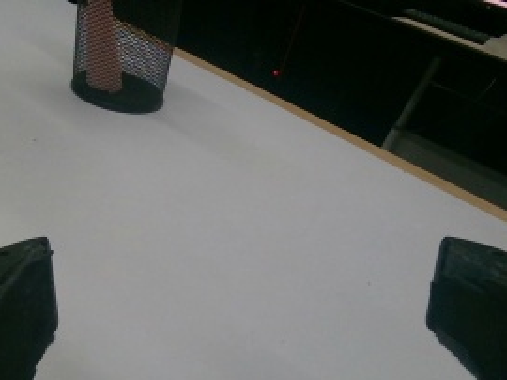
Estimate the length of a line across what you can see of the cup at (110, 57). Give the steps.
Real span ≈ 8.1 cm
Edge pixels: (74, 57), (171, 57)
Apparent span = 171 - 74 = 97 px
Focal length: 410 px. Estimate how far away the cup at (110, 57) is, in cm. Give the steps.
Depth = focal length * real span / apparent span = 410 * 8.1 / 97 = 34.2 cm
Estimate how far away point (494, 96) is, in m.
1.47
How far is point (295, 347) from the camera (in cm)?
19.0
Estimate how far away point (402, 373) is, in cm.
19.4
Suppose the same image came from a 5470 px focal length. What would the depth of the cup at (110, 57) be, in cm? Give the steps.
Depth = focal length * real span / apparent span = 5470 * 8.1 / 97 = 456.8 cm
